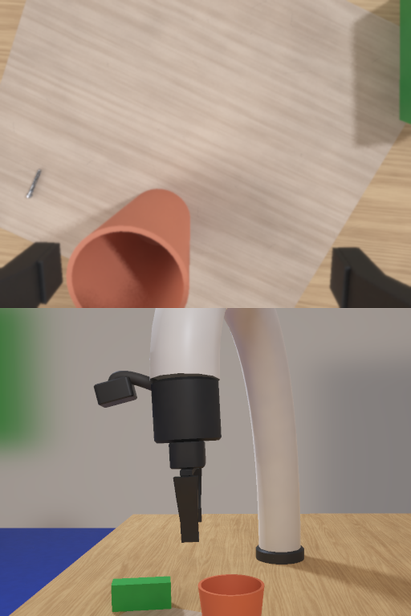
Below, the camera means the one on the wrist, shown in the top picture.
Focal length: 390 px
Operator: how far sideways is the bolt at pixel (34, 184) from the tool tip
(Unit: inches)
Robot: 5.2 in left
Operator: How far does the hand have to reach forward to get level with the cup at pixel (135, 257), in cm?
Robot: 11.5 cm
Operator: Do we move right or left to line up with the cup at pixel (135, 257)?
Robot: left
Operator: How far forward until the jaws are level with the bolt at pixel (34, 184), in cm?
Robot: 13.9 cm
